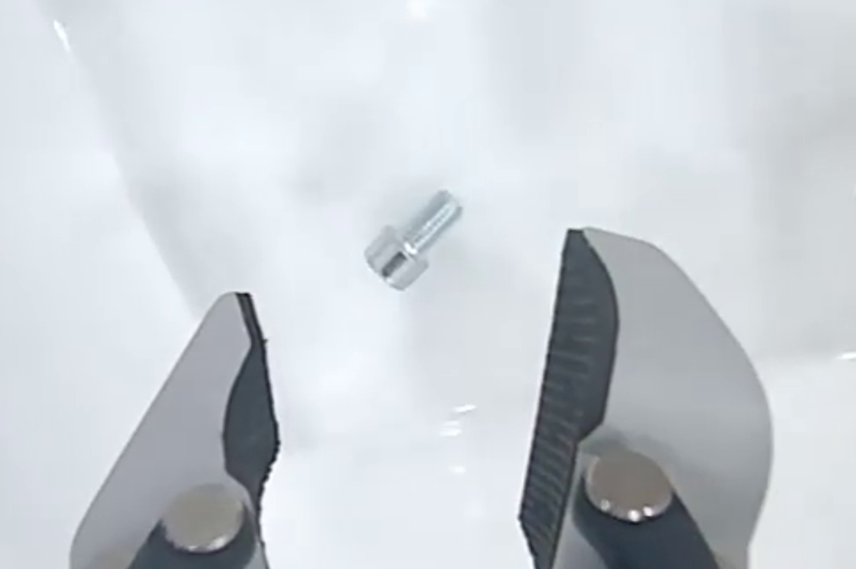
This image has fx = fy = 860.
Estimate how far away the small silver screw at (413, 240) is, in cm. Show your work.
Real span ~ 2.6 cm
Edge pixels: (379, 275), (456, 198)
Apparent span = sqrt((456 - 379)**2 + (275 - 198)**2) = 109 px
Depth = focal length * real span / apparent span = 860 * 2.6 / 109 = 20.5 cm
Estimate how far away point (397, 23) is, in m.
0.17
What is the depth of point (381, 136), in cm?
18.8
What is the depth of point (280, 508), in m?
0.24
